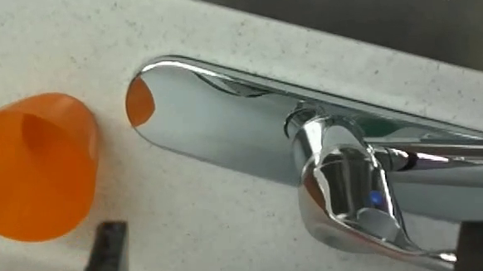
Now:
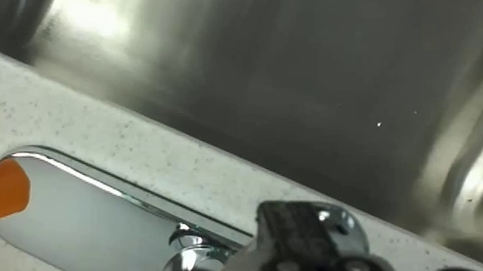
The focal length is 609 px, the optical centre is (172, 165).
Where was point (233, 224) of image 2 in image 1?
[346, 95]
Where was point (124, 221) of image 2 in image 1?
[249, 108]
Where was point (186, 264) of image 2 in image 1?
[312, 137]
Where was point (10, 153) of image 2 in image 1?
[146, 66]
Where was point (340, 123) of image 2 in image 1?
[412, 3]
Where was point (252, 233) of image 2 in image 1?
[363, 100]
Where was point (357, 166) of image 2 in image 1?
[433, 40]
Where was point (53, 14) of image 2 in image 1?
out of view
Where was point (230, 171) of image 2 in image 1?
[337, 49]
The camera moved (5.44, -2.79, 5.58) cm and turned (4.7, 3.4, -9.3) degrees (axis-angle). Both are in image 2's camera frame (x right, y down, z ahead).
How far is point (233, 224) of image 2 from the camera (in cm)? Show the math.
Same point in image 1: (346, 95)
Lens distortion: small
With the camera's turn undone = (346, 95) rotated by (-4.7, -3.4, 9.3) degrees = (312, 171)
Parallax in x = 312 - 233 = 79 px
Pixels from centre = 312 - 172 = 140 px
Depth = (focal length × move right - pixels from centre × move ahead) / parallax = (609 × 5.44 - 140 × 5.58) / 79 = (3312.96 - 781.2) / 79 = 2531.76 / 79 = 32.0 cm
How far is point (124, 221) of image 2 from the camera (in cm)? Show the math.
Same point in image 1: (249, 108)
Lens distortion: small
With the camera's turn undone = (249, 108) rotated by (-4.7, -3.4, 9.3) degrees = (217, 168)
Parallax in x = 217 - 124 = 93 px
Pixels from centre = 217 - 172 = 45 px
Depth = (focal length × move right - pixels from centre × move ahead) / parallax = (609 × 5.44 - 45 × 5.58) / 93 = (3312.96 - 251.1) / 93 = 3061.86 / 93 = 32.9 cm
